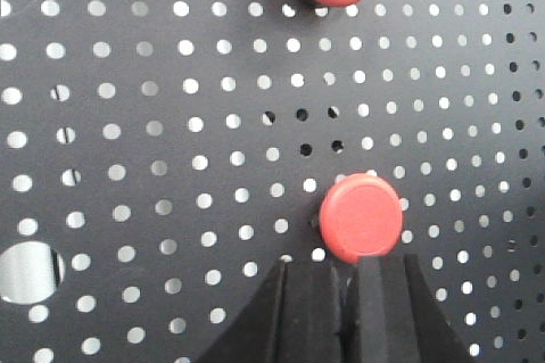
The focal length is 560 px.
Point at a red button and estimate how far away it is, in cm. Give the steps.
Pixel: (360, 217)
Edge pixels: (320, 228), (400, 205)
Apparent span = sqrt((400 - 320)**2 + (228 - 205)**2) = 83 px
Physical span ~ 3.6 cm
Distance from the camera = focal length * physical span / apparent span = 560 * 3.6 / 83 = 24.3 cm
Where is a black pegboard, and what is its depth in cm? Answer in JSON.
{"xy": [478, 81], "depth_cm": 29.2}
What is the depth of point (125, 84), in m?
0.217
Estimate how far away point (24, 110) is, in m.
0.203
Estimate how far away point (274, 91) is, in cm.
24.3
